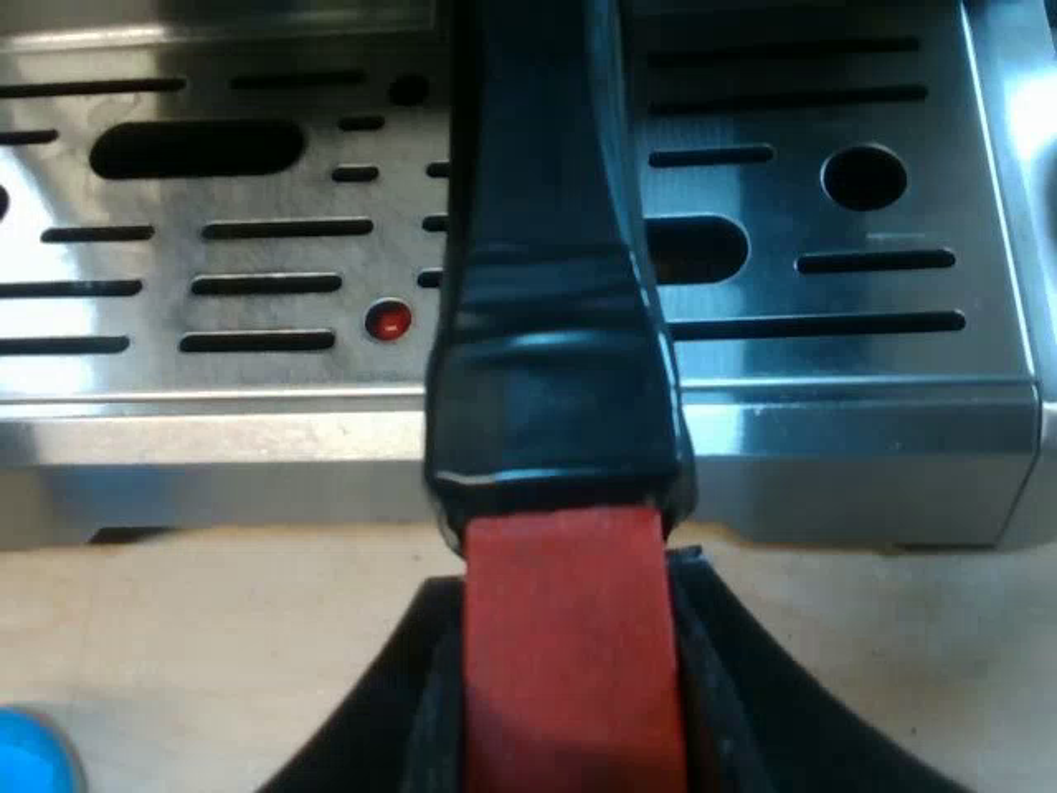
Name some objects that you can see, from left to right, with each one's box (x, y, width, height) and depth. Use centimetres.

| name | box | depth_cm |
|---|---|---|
| blue round object | [0, 709, 83, 84] | 22.9 |
| silver espresso machine | [0, 0, 1057, 548] | 24.0 |

